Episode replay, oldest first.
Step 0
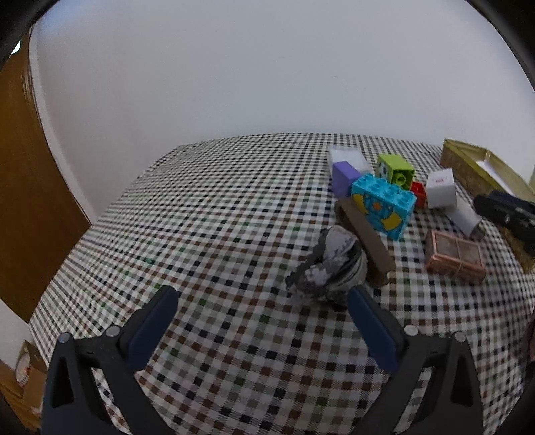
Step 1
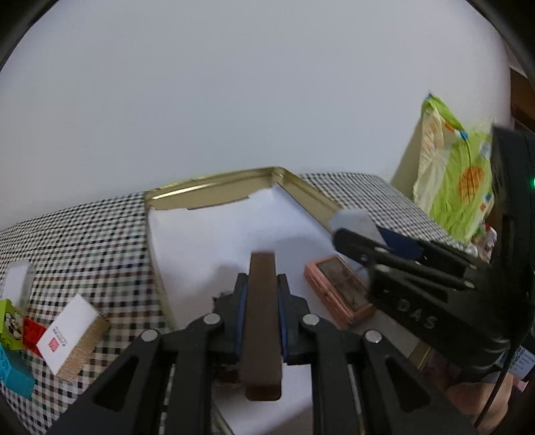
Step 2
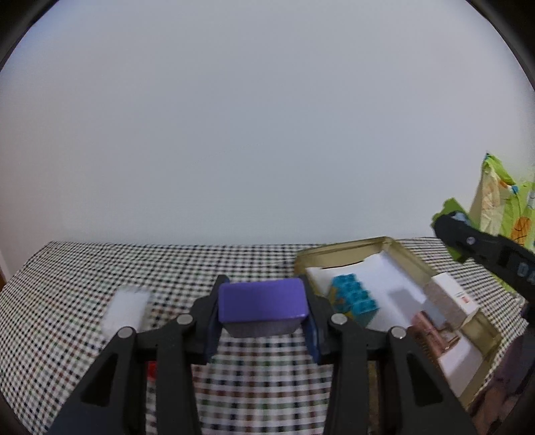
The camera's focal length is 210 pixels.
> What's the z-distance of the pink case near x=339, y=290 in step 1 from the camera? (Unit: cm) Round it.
It's roughly 16 centimeters from the lens.
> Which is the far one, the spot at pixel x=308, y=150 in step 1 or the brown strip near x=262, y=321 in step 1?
I think the spot at pixel x=308, y=150 in step 1.
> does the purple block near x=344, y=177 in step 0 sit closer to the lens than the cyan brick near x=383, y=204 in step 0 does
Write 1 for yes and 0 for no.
0
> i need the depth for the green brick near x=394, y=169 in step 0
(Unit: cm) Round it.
That's 18 centimeters.
